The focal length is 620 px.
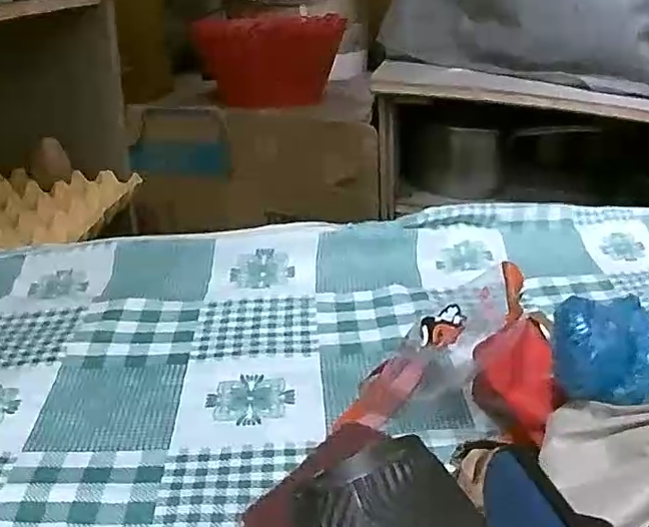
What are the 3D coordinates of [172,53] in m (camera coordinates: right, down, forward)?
(-0.266, -0.383, 1.055)

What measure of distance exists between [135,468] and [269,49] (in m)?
0.665

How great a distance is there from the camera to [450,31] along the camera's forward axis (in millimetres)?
993

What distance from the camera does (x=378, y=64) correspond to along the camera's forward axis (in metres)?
1.102

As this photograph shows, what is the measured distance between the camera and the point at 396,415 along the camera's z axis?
12.56 inches

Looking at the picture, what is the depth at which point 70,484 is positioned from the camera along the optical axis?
0.267 metres

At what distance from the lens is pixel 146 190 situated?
0.857 meters

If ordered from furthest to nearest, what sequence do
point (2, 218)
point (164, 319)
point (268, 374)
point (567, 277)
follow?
1. point (2, 218)
2. point (567, 277)
3. point (164, 319)
4. point (268, 374)

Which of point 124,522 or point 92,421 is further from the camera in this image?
point 92,421

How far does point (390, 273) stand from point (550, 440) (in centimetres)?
24.0

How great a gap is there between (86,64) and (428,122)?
529 mm

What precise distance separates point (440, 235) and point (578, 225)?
0.143m

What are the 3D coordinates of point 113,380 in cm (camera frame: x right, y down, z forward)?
(-12.2, 6.9, 34.4)

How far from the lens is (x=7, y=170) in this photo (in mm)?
859

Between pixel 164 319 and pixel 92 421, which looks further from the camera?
pixel 164 319

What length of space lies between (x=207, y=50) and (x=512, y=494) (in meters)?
0.836

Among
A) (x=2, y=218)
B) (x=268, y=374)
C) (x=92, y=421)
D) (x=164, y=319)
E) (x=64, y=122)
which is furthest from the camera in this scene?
(x=64, y=122)

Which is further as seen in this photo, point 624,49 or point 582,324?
point 624,49

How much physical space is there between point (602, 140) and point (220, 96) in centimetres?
69.8

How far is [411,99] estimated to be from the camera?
86.1 cm

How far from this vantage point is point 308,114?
0.806 m

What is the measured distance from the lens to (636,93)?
85.6 cm

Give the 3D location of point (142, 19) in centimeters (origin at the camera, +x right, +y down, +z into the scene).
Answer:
(-27.8, -39.2, 90.3)
